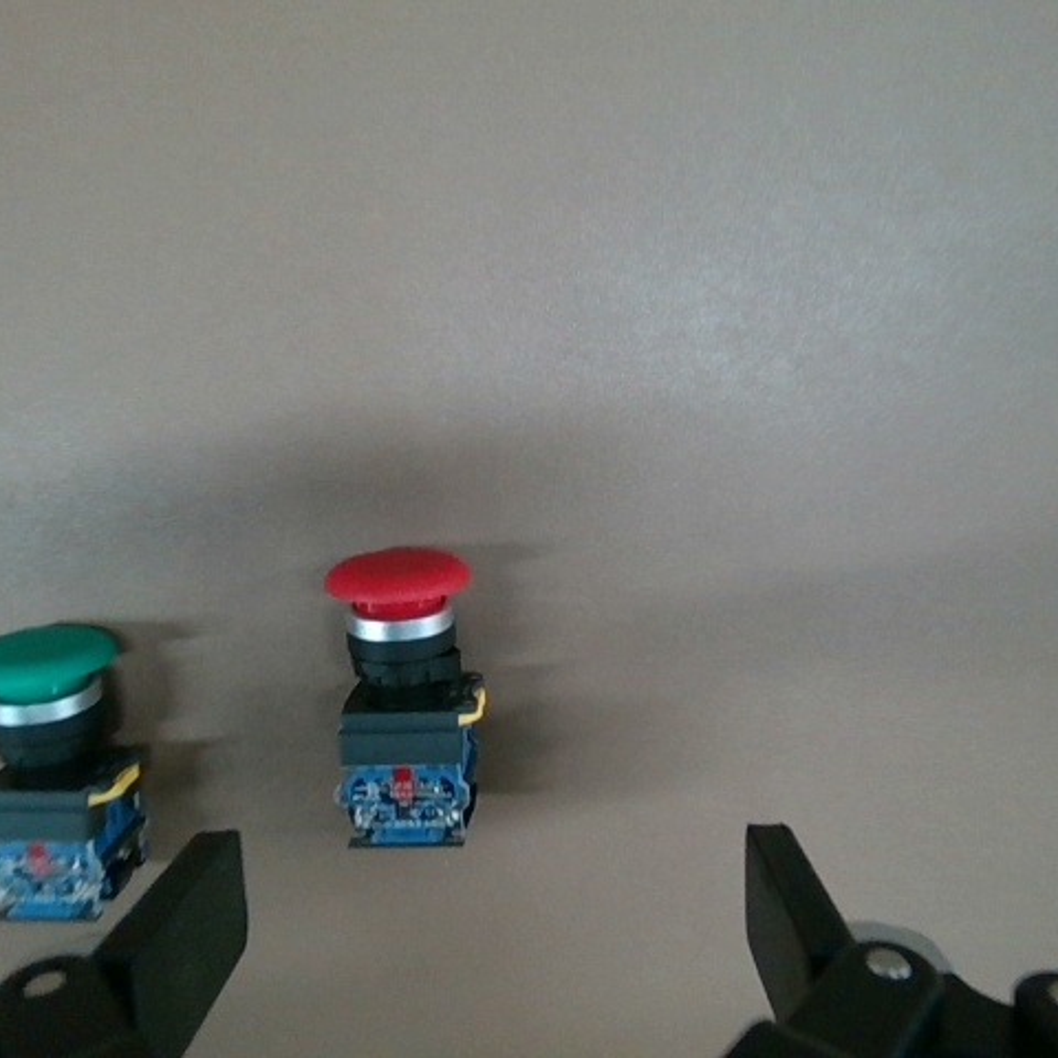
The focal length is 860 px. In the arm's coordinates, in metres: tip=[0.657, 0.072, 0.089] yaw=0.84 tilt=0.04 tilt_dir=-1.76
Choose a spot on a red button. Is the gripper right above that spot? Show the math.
Red button: at (402, 699)
Where the gripper would land: (523, 687)
Offset right in the picture: about -0.031 m
Offset up in the picture: about 0.005 m
Picture right, in the arm's axes = (cos(yaw), sin(yaw)) = (cos(0.84), sin(0.84)) = (0.667, 0.745)
Picture up, in the arm's axes = (-sin(yaw), cos(yaw)) = (-0.745, 0.667)
Move = offset right * picture right + offset up * picture up = -0.031 * (0.667, 0.745) + 0.005 * (-0.745, 0.667) = (-0.024, -0.020) m
New position = tip + move = (0.657, 0.072) + (-0.024, -0.020) = (0.633, 0.052) m
Length of the move = sqrt((-0.024)^2 + (-0.020)^2) = 0.031 m
Lined up (within 0.02 m)? 0.031 >= 0.02, so no
